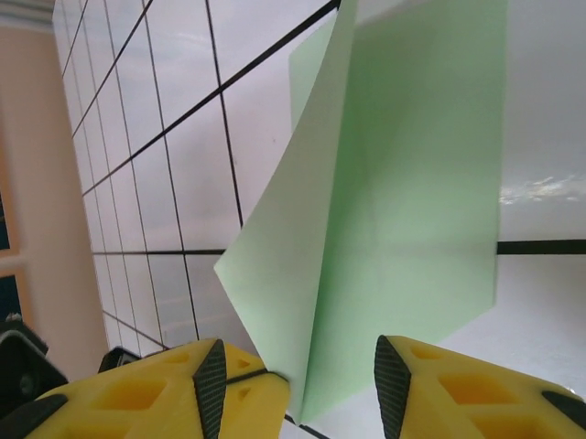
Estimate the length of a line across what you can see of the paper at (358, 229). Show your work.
Actual span: about 15.7 cm
Opposite edges: (351, 393), (367, 24)
Span in the image = sqrt((367 - 351)^2 + (393 - 24)^2) = 369 px
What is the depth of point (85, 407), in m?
0.061
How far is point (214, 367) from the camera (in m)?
0.085
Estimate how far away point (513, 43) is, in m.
0.098
